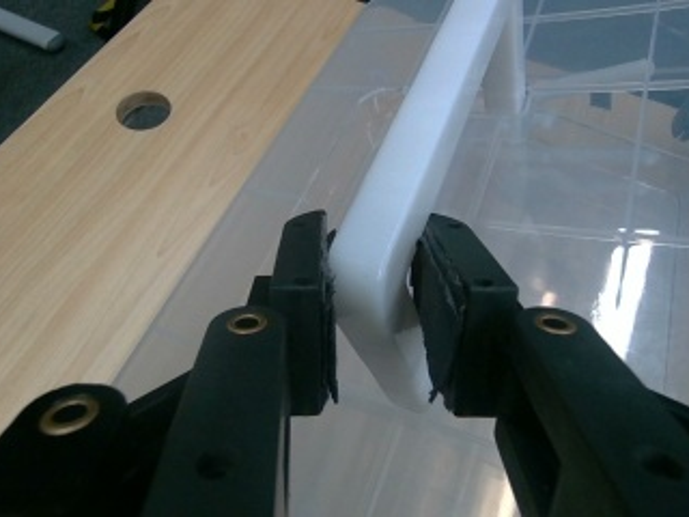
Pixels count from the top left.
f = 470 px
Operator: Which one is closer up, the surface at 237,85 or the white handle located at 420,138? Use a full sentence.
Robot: Looking at the surface at 237,85 and the white handle located at 420,138, what sits nearer the lens is the white handle located at 420,138.
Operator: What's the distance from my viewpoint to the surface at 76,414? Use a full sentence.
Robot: The surface at 76,414 has a depth from the camera of 6.1 cm.
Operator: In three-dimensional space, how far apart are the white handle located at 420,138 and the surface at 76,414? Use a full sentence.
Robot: Measured point to point, the white handle located at 420,138 and the surface at 76,414 are 9.5 cm apart.
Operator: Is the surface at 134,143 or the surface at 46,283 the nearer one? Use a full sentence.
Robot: Of the surface at 134,143 and the surface at 46,283, the one in front from the camera's view is the surface at 46,283.
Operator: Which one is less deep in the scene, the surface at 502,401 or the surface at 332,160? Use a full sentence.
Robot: Of the surface at 502,401 and the surface at 332,160, the lower depth value goes to the surface at 502,401.
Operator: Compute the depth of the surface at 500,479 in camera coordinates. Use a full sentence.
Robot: From the viewpoint of this photo, the surface at 500,479 is 30.6 cm away.
